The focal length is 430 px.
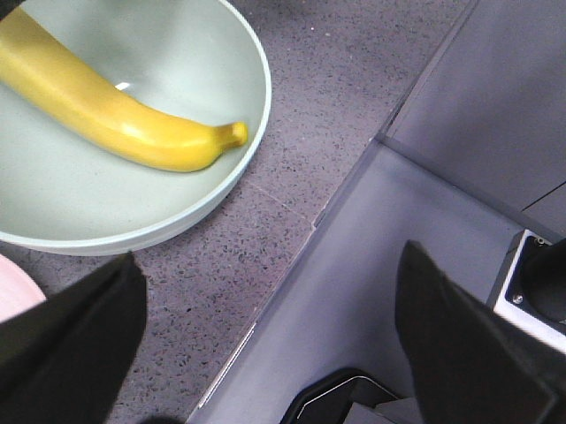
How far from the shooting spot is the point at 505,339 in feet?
0.249

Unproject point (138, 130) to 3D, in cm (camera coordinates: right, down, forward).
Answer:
(-9.5, -4.1, 28.4)

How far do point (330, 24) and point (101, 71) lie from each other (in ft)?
0.714

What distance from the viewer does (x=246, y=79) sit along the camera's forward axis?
0.281 m

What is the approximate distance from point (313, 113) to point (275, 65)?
0.197ft

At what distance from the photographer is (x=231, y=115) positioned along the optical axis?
306mm

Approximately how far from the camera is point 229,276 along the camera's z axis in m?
0.297

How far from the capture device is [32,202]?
27.9 cm

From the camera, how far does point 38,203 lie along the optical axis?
282 mm

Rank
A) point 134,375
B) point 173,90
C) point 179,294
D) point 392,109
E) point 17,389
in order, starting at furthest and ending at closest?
point 392,109 > point 173,90 > point 179,294 > point 134,375 > point 17,389

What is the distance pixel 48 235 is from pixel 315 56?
0.882 ft

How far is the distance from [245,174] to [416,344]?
24.3 cm

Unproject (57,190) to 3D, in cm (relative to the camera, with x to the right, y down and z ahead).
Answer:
(-15.3, -0.1, 29.6)

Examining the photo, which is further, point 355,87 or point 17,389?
point 355,87

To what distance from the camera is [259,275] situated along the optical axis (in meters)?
0.300

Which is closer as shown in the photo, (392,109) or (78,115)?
(78,115)

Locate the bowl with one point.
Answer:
[212,190]

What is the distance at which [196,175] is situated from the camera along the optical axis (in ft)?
1.019
